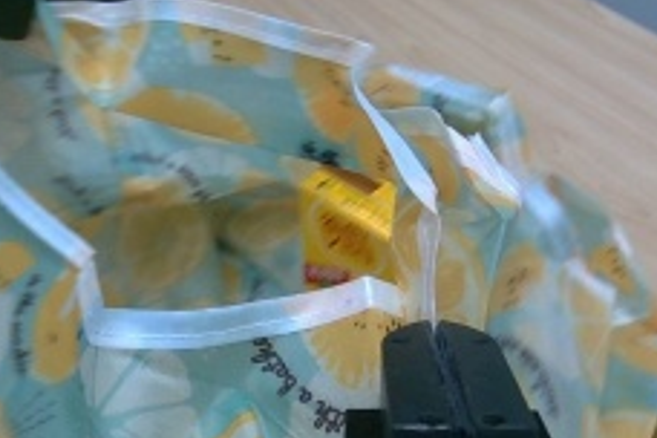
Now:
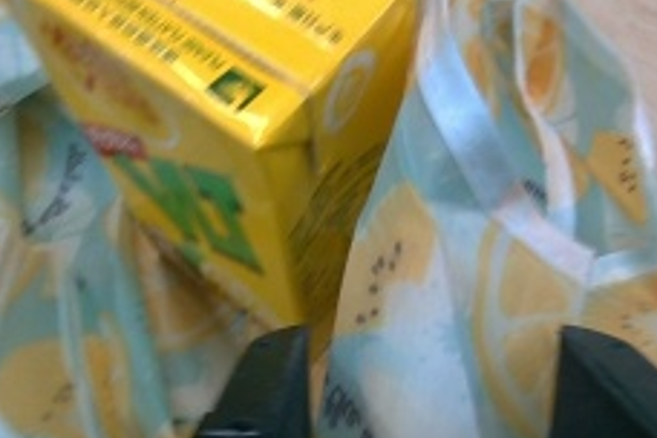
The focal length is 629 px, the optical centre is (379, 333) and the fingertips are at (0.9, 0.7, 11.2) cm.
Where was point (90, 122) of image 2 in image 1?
[314, 263]
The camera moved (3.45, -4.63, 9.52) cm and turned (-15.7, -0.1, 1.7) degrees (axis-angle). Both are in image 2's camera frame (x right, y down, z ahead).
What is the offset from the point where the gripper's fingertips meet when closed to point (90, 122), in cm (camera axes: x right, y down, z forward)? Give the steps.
Same point in image 1: (314, 263)
Lens distortion: small
Without the rotation = (314, 263) rotated by (15.7, 0.1, -1.7) degrees = (306, 80)
Disparity in x = 306 − 90 = 216 px
Pixels from centre = 306 − 379 = -73 px
Depth = (focal length × move right − pixels from centre × move ahead) / disparity = (629 × 3.45 − (-73) × 9.52) / 216 = (2170.05 − (-694.96)) / 216 = 2865.01 / 216 = 13.3 cm
Right of the camera = (x − centre x) × depth / focal length = (90 − 379) × 13.3 / 629 = -6.1 cm
Down from the camera = (y − centre y) × depth / focal length = (122 − 333) × 13.3 / 629 = -4.5 cm
From the fingertips = (right, down, depth) − fingertips = (-6.1, -4.5, 13.3) − (0.9, 0.7, 11.2) = (-7.0, -5.2, 2.1) cm
If I closed now, would that point be between the fingertips? no
